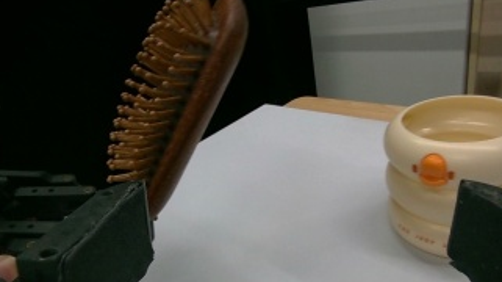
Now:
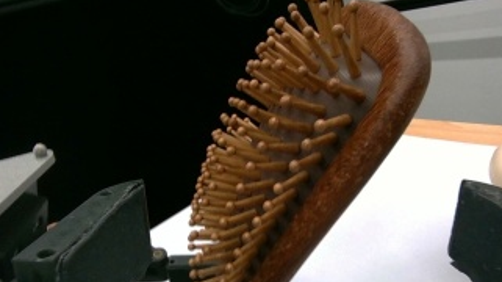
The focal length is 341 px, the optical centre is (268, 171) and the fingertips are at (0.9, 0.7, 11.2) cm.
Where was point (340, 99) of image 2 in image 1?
[197, 47]
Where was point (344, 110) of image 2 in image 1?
[199, 54]
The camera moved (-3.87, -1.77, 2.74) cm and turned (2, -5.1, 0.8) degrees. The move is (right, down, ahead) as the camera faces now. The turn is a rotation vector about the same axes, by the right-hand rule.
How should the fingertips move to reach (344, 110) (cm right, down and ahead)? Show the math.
Same point in image 1: (199, 54)
Lens distortion: small
Corrected for the turn = (199, 54) rotated by (-2, 5.1, -0.8) degrees = (229, 69)
Disparity in x = 229 - 344 = -115 px
Pixels from centre = 229 - 268 = -39 px
Depth = (focal length * move right - pixels from centre * move ahead) / disparity = (341 * (-3.87) - (-39) * 2.74) / (-115) = (-1319.67 - (-106.86)) / (-115) = -1212.81 / (-115) = 10.5 cm
Right of the camera = (x - centre x) * depth / focal length = (344 - 268) * 10.5 / 341 = 2.3 cm
Down from the camera = (y - centre y) * depth / focal length = (110 - 171) * 10.5 / 341 = -1.9 cm
From the fingertips = (right, down, depth) - fingertips = (2.3, -1.9, 10.5) - (0.9, 0.7, 11.2) = (1.4, -2.6, -0.7) cm
Would closing now pinch that exact spot? no
